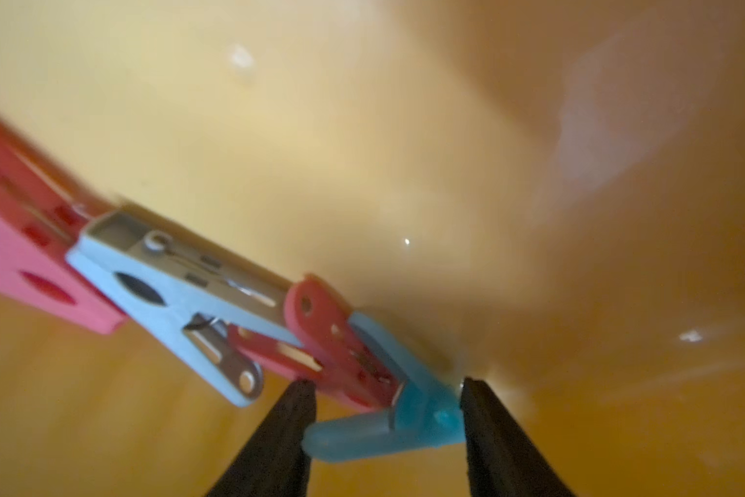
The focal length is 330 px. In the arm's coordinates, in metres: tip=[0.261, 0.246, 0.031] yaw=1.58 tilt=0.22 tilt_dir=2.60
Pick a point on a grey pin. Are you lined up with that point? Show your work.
Grey pin: pixel (166, 293)
Spot straight below the gripper: (387, 390)
Gap right in the image ≈ -0.055 m
Gap up in the image ≈ 0.036 m
Image right, in the arm's axes = (cos(yaw), sin(yaw)) = (cos(1.58), sin(1.58)) = (-0.009, 1.000)
Image up, in the arm's axes = (-sin(yaw), cos(yaw)) = (-1.000, -0.009)
Move = gap right × image right + gap up × image up = -0.055 × (-0.009, 1.000) + 0.036 × (-1.000, -0.009) = (-0.036, -0.055) m
New position = tip + move = (0.261, 0.246) + (-0.036, -0.055) = (0.225, 0.191) m
Length of the move = √((-0.036)² + (-0.055)²) = 0.066 m
Lined up (within 0.02 m)? 0.066 ≥ 0.02, so no
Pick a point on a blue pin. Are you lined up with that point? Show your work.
Blue pin: pixel (419, 415)
Spot straight below the gripper: (387, 390)
Gap right in the image ≈ 0.008 m
Gap up in the image ≈ -0.001 m
Image right, in the arm's axes = (cos(yaw), sin(yaw)) = (cos(1.58), sin(1.58)) = (-0.009, 1.000)
Image up, in the arm's axes = (-sin(yaw), cos(yaw)) = (-1.000, -0.009)
Move = gap right × image right + gap up × image up = 0.008 × (-0.009, 1.000) + (-0.001) × (-1.000, -0.009) = (0.001, 0.008) m
New position = tip + move = (0.261, 0.246) + (0.001, 0.008) = (0.262, 0.254) m
Length of the move = √(0.001² + 0.008²) = 0.008 m
Lined up (within 0.02 m)? 0.008 < 0.02, so yes
